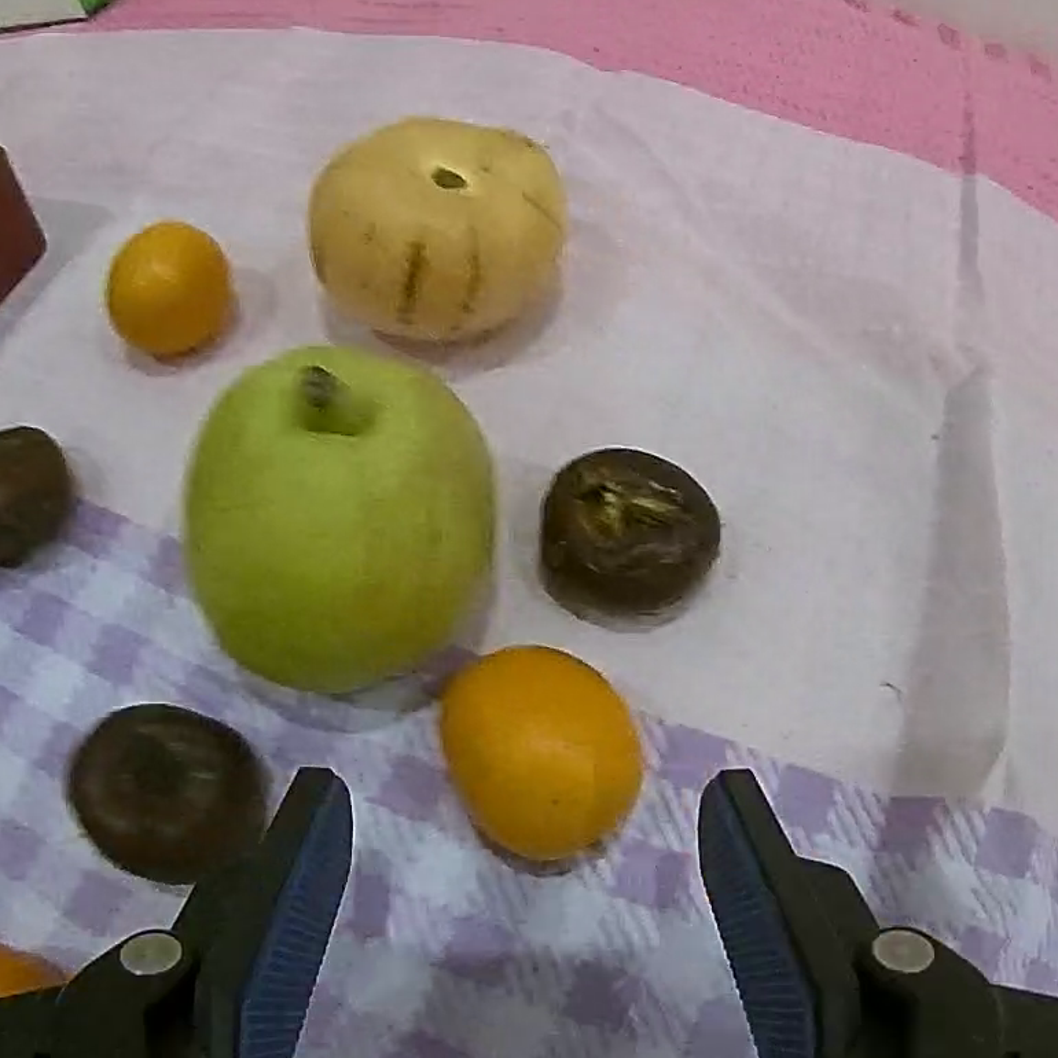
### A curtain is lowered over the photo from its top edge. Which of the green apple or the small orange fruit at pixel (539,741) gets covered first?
The green apple.

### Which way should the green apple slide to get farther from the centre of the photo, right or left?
Left.

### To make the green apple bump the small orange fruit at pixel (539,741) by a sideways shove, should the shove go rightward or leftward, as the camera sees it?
Rightward.

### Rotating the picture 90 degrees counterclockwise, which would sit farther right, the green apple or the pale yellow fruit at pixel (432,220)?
The green apple.

